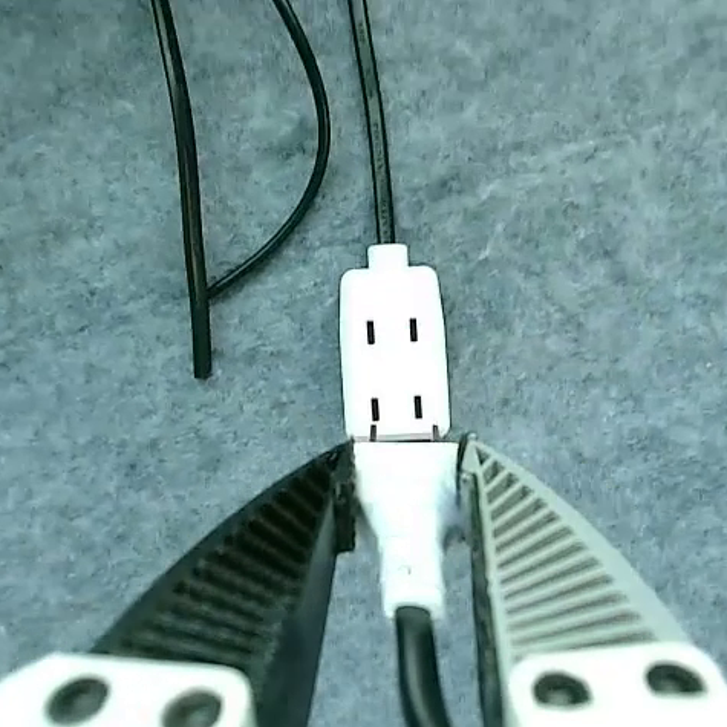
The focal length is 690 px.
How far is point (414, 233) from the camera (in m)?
0.21
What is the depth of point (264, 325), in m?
0.21
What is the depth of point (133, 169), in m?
0.21
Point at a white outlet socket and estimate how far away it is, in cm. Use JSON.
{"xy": [397, 348], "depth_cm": 19.1}
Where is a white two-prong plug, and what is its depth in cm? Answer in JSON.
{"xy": [406, 534], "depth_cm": 12.2}
